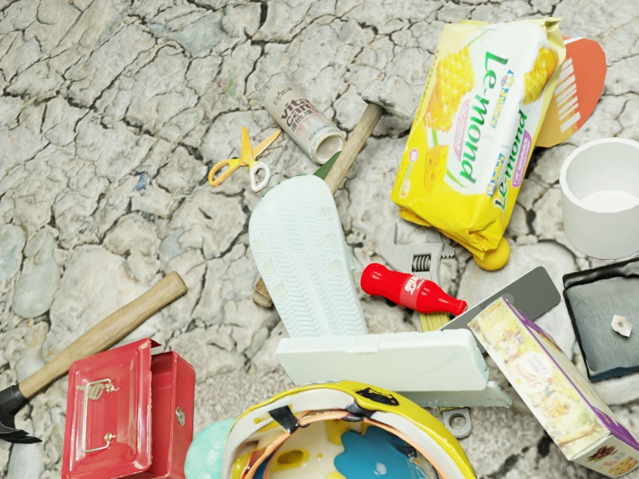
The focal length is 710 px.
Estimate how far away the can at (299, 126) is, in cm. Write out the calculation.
Edge pixels: (272, 81), (342, 149)
Real size ≈ 13.2 cm
Apparent size = √((342 - 272)² + (149 - 81)²) = 98 px
Depth = focal length · real size / apparent size = 710 · 13.2 / 98 = 95.6 cm
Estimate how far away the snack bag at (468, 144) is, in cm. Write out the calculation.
Edge pixels: (554, 18), (483, 268)
Real size ≈ 28.2 cm
Apparent size = √((554 - 483)² + (268 - 18)²) = 260 px
Depth = focal length · real size / apparent size = 710 · 28.2 / 260 = 77.0 cm
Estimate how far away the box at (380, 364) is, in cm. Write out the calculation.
Edge pixels: (281, 366), (487, 366)
Real size ≈ 19.6 cm
Apparent size = 487 - 281 = 206 px
Depth = focal length · real size / apparent size = 710 · 19.6 / 206 = 67.6 cm
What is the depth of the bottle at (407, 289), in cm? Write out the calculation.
Edge pixels: (361, 274), (466, 309)
Real size ≈ 11.8 cm
Apparent size = √((466 - 361)² + (309 - 274)²) = 111 px
Depth = focal length · real size / apparent size = 710 · 11.8 / 111 = 75.5 cm
